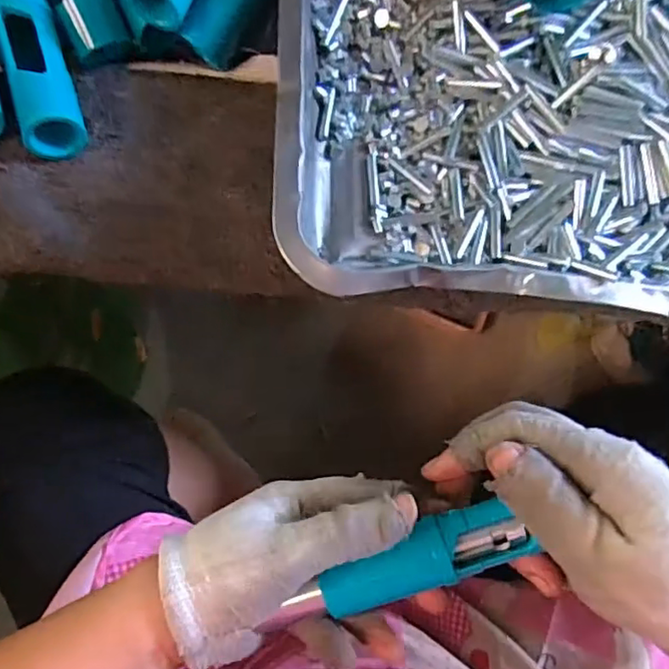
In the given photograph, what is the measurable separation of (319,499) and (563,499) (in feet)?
0.329

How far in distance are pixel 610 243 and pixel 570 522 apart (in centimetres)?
14.9

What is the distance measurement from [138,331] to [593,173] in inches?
29.28

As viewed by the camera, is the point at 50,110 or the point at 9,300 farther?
the point at 9,300

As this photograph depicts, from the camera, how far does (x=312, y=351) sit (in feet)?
2.906

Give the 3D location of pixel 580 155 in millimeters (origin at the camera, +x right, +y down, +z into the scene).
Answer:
(115, -79, 317)

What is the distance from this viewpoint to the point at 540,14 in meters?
0.331

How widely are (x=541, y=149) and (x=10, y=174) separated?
10.29 inches

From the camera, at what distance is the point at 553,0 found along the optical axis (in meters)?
0.328

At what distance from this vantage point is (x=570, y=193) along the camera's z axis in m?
0.311

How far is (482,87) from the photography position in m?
0.331

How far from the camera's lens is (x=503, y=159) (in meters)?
0.319

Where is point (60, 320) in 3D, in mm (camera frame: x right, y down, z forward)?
(-302, -9, 645)

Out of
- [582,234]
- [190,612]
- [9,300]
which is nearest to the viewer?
[190,612]

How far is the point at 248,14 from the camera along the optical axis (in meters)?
0.334

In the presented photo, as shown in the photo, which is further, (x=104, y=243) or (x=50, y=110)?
(x=104, y=243)

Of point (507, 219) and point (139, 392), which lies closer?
point (507, 219)

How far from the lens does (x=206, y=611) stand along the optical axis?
214 mm

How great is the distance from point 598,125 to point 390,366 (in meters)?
0.621

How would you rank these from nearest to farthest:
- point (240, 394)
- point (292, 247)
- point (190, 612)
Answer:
point (190, 612)
point (292, 247)
point (240, 394)

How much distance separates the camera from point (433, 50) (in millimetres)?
339

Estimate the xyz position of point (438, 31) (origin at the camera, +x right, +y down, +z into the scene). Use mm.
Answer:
(49, -144, 340)

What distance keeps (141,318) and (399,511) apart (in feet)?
2.523
